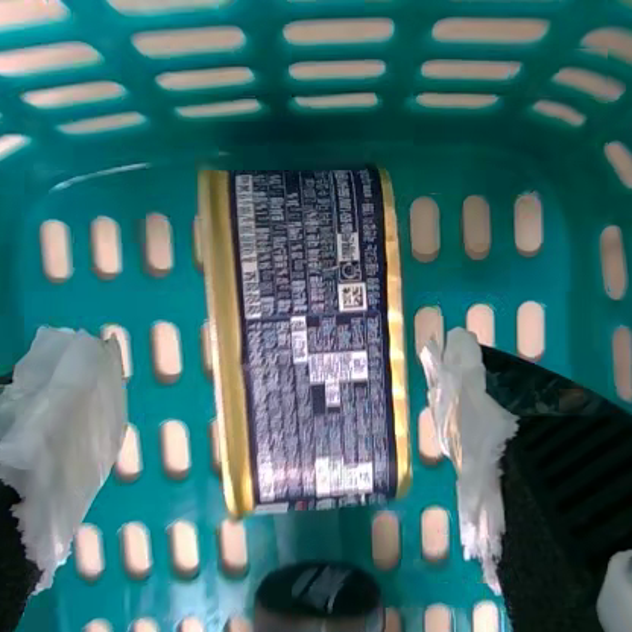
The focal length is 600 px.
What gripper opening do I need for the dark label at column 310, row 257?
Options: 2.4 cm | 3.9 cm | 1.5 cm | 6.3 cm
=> 3.9 cm
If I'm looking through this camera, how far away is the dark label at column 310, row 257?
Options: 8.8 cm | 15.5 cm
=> 15.5 cm
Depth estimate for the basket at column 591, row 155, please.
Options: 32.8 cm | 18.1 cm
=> 18.1 cm
